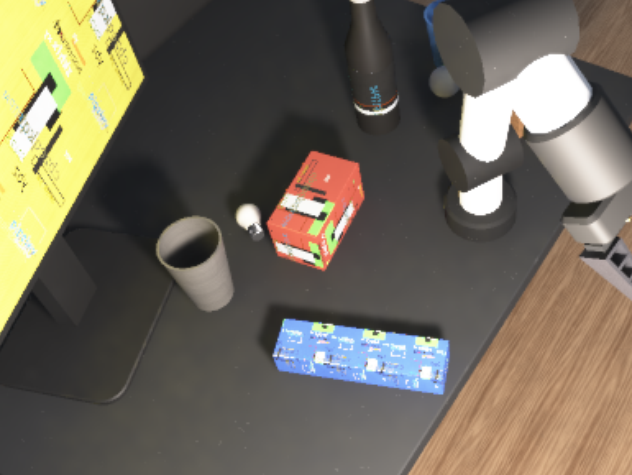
Taking depth into account, the bulb at (250, 221) and the box at (363, 355) are 0.244 meters apart.
From the viewpoint of this photo, the box at (363, 355) is 0.894 meters away.
In camera coordinates, the bulb at (250, 221) has a depth of 1.039 meters.
In camera coordinates, the spot at pixel (135, 342) has a depth of 0.982 meters.
The spot at pixel (330, 232) lies at roughly 0.991 meters from the camera.
The camera's distance to the spot at pixel (391, 124) comes out to 1.112 meters.
